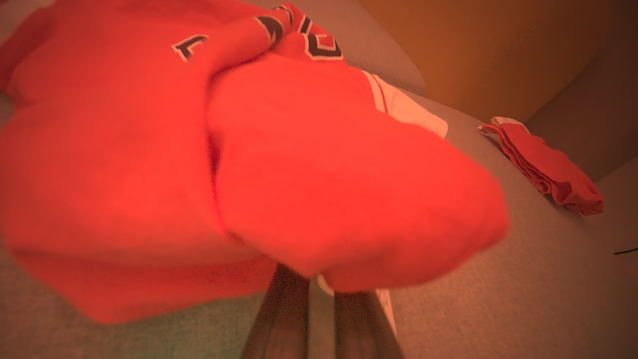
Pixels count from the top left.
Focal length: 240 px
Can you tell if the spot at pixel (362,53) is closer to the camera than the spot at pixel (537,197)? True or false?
False
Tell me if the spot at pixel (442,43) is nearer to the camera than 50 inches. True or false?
True
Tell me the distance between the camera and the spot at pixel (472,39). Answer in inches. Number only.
22.3
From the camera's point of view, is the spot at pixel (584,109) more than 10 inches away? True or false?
True
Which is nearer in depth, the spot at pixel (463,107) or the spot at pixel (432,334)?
spot at pixel (432,334)
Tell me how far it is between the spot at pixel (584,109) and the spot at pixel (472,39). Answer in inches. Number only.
14.3
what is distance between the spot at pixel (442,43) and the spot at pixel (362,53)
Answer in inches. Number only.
11.6
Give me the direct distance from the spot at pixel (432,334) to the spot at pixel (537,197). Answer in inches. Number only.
11.3
